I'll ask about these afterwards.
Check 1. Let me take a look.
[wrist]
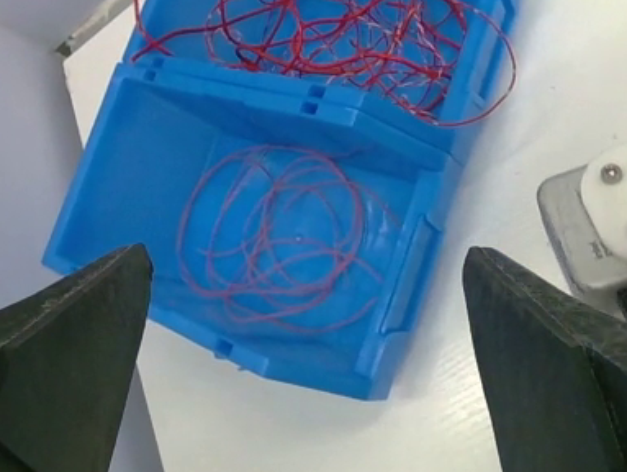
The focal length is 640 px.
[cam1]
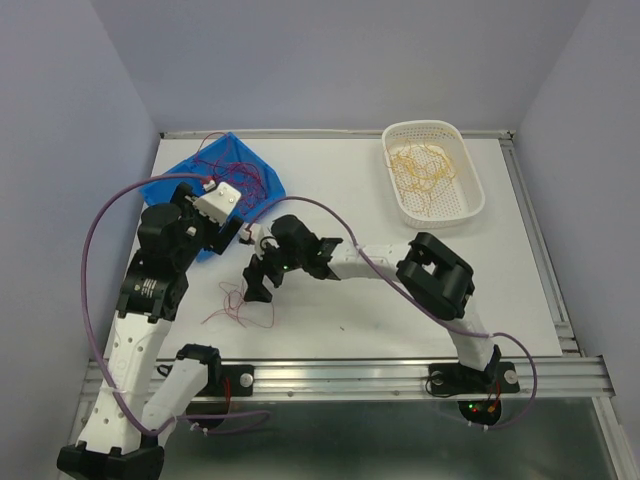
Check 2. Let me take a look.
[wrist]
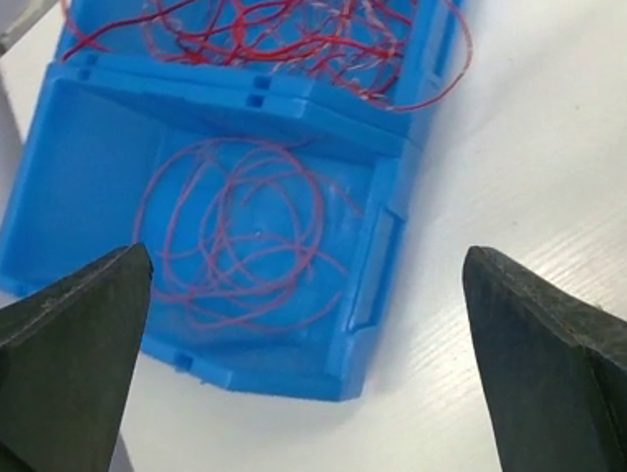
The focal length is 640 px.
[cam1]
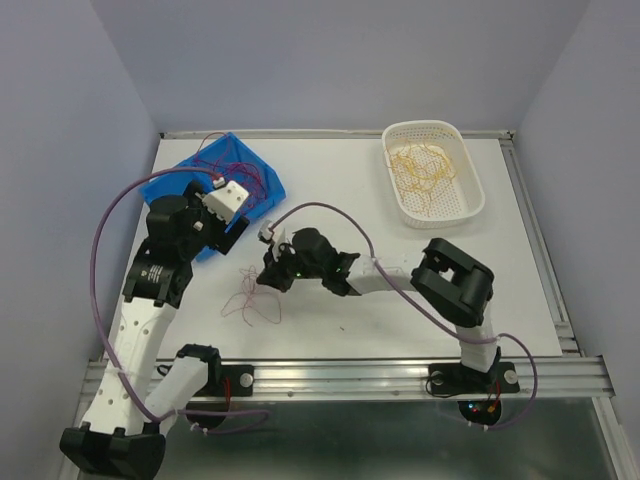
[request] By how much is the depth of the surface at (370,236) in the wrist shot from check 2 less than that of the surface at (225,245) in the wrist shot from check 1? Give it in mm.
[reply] 144 millimetres
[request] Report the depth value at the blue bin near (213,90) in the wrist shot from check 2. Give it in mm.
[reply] 355 millimetres
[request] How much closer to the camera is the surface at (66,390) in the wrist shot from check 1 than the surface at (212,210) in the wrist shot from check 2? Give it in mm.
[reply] 371 millimetres
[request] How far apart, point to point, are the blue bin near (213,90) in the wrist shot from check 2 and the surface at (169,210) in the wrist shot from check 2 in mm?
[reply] 162 millimetres
